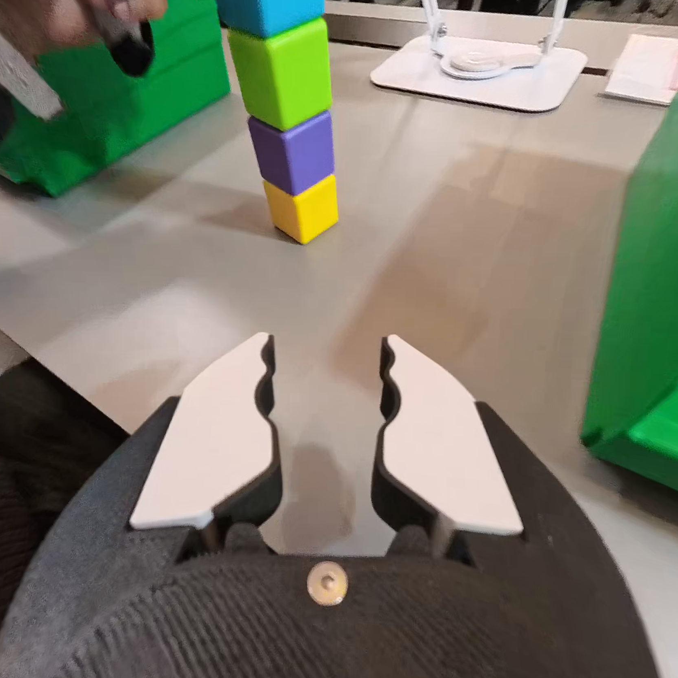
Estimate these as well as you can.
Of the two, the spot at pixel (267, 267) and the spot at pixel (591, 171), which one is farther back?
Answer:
The spot at pixel (591, 171), by depth.
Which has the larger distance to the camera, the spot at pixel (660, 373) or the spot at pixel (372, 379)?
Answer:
Probably the spot at pixel (372, 379).
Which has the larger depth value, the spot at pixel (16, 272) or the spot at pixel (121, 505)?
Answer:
I'd go with the spot at pixel (16, 272).
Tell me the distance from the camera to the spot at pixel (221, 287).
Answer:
It's about 0.255 metres away.
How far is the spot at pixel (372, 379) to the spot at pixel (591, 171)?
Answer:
About 0.284 metres, straight-line.
